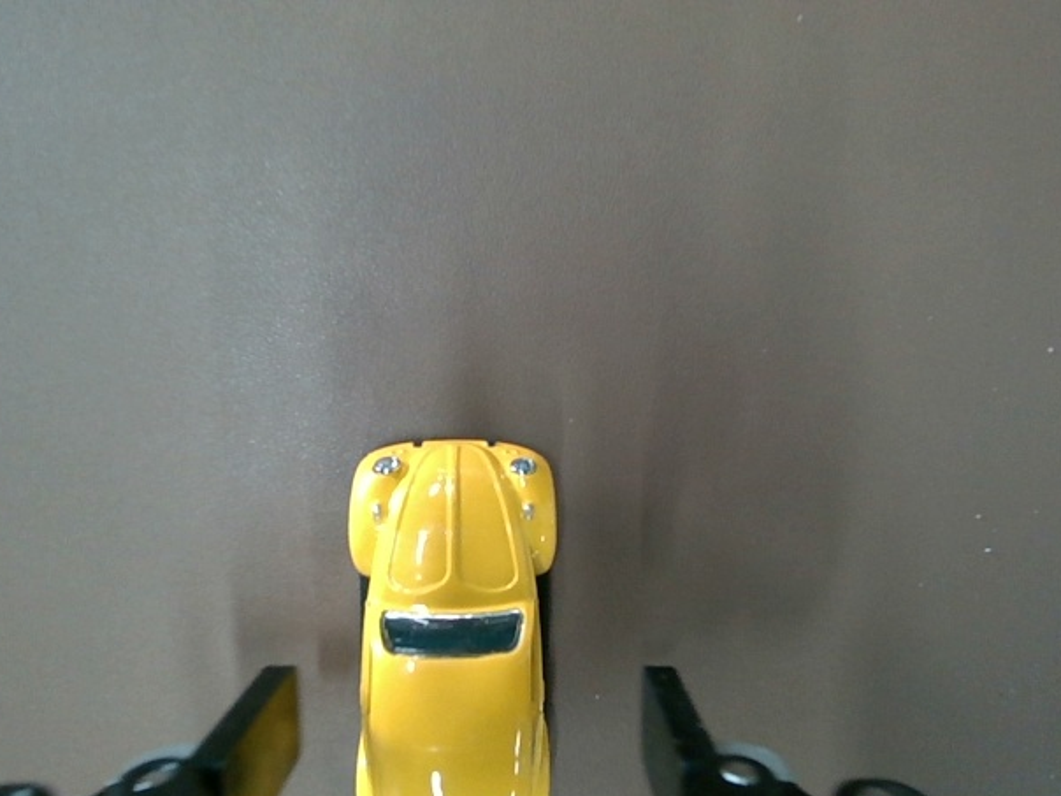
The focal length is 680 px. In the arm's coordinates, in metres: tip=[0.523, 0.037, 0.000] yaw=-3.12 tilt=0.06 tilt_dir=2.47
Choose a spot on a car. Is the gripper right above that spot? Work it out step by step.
Car: at (455, 652)
Spot straight below the gripper: (470, 686)
Error right in the image: about -0.003 m
Error up in the image: about 0.018 m
Image right, in the arm's axes = (cos(yaw), sin(yaw)) = (cos(-3.12), sin(-3.12)) = (-1.000, -0.022)
Image up, in the arm's axes = (-sin(yaw), cos(yaw)) = (0.022, -1.000)
Move = error right * image right + error up * image up = -0.003 * (-1.000, -0.022) + 0.018 * (0.022, -1.000) = (0.003, -0.018) m
New position = tip + move = (0.523, 0.037) + (0.003, -0.018) = (0.526, 0.019) m
Length of the move = sqrt(0.003^2 + (-0.018)^2) = 0.018 m
Lined up (within 0.02 m)? 0.018 < 0.02, so yes
